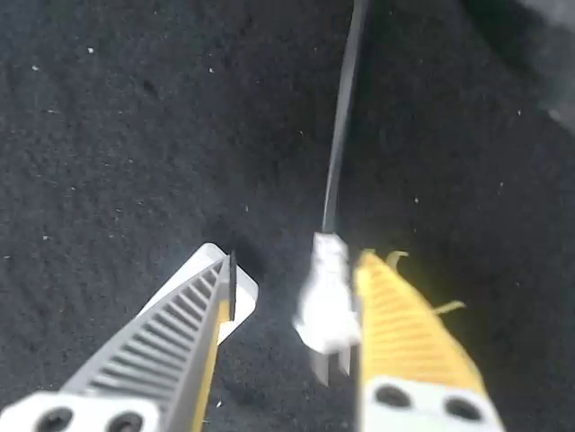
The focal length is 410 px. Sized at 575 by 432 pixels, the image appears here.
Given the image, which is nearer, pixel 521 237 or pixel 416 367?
pixel 416 367

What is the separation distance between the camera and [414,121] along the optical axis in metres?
0.162

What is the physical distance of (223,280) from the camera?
11.4cm

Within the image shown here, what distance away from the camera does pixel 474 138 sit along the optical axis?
0.161m

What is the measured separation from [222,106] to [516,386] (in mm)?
167

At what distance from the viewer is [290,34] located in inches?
6.35

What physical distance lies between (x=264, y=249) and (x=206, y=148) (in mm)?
48

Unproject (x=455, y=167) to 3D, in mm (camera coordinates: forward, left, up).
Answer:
(163, -71, 17)

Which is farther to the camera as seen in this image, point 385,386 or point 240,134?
point 240,134

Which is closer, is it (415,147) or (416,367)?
(416,367)

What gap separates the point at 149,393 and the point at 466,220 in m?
0.137

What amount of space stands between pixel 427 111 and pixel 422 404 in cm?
11.9

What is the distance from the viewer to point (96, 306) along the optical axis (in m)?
0.176

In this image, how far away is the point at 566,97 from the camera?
0.158 m

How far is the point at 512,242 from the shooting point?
16.5 centimetres

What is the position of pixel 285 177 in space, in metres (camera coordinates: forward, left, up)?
(0.167, -0.003, 0.013)

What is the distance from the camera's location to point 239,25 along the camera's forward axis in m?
0.162

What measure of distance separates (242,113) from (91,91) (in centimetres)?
6.2

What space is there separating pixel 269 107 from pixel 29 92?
0.099 metres

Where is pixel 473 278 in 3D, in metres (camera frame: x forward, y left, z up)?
(0.167, -0.080, -0.028)

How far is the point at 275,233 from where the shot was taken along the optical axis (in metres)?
0.170
